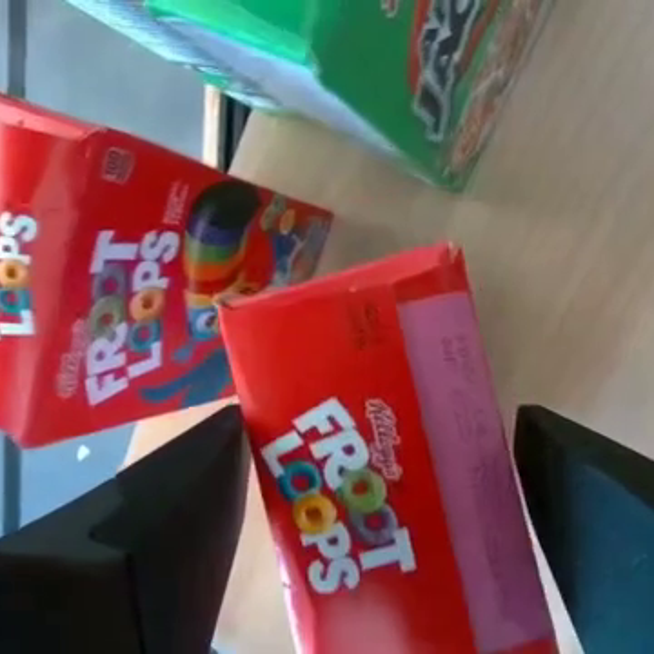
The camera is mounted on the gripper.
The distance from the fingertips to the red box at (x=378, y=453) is 1.9 centimeters.
